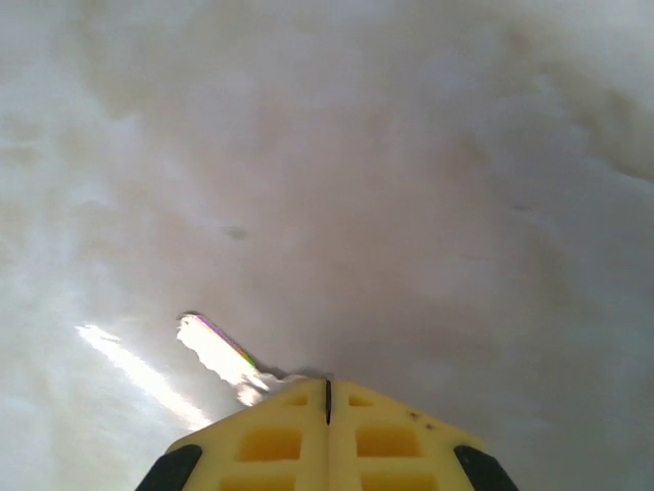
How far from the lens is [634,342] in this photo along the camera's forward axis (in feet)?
0.375

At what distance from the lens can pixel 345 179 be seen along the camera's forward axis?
115mm

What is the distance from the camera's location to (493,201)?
0.116m

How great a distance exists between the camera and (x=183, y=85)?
116 mm

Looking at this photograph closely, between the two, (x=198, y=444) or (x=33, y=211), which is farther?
(x=33, y=211)

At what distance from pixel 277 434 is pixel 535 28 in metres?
0.133

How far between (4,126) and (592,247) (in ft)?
0.567

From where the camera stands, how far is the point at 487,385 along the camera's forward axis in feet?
0.368

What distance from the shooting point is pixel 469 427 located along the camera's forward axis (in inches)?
4.39

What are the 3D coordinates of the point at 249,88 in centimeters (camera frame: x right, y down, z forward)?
(-2.3, -4.7, 11.6)

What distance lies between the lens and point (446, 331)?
113 mm

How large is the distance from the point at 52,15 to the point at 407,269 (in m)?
0.127

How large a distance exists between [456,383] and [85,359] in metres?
0.103

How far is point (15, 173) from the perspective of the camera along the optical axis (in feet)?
0.370

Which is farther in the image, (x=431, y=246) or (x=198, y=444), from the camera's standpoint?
(x=431, y=246)

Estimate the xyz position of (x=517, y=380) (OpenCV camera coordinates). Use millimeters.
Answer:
(54, 37, 113)

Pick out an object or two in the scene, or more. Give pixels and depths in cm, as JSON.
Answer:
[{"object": "table", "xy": [409, 205], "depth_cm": 11.5}]
